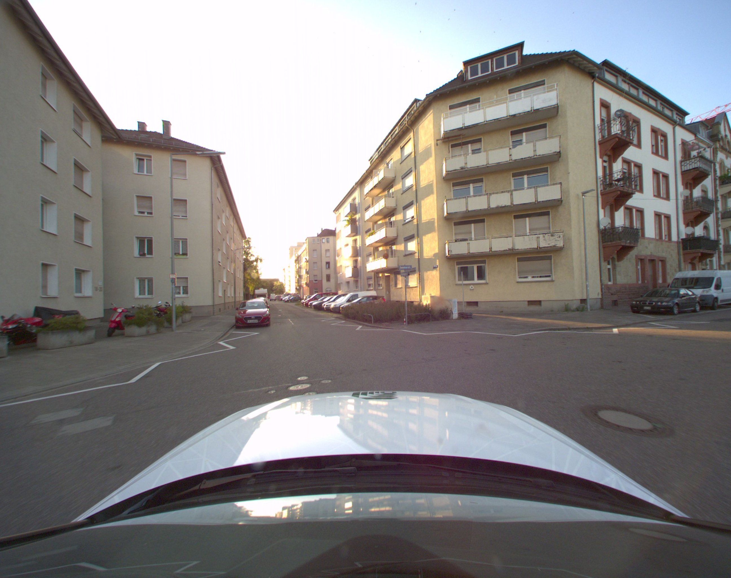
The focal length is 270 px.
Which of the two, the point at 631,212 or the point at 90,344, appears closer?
the point at 90,344

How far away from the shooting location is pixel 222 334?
11.8 meters

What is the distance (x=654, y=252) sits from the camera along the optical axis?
21517 millimetres

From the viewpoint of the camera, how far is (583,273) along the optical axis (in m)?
17.2

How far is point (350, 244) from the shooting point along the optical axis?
3925cm

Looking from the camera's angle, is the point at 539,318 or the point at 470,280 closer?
the point at 539,318

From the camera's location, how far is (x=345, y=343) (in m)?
8.39

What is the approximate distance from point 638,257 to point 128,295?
38.1 m

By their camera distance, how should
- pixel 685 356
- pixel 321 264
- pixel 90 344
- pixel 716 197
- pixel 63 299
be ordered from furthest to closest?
pixel 321 264, pixel 716 197, pixel 63 299, pixel 90 344, pixel 685 356

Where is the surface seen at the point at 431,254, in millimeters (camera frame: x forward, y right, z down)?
(20722, 4614, -2450)

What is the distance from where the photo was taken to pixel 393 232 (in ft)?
84.2

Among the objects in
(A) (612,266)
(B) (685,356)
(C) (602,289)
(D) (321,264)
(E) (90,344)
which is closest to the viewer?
(B) (685,356)

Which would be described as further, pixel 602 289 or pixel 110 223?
pixel 110 223

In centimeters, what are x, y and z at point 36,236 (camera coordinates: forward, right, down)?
(1105, -1350, -201)

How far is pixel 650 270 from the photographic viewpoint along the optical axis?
2213 centimetres

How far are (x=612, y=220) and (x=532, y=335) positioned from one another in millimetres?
14578

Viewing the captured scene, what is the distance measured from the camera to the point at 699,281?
17835 mm

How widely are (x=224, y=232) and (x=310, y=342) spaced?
2764 centimetres

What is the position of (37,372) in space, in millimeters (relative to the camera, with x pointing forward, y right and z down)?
(6336, -7728, 1954)

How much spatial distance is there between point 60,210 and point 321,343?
564 inches

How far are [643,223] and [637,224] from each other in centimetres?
125

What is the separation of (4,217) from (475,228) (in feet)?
73.0

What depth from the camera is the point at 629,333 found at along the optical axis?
887cm
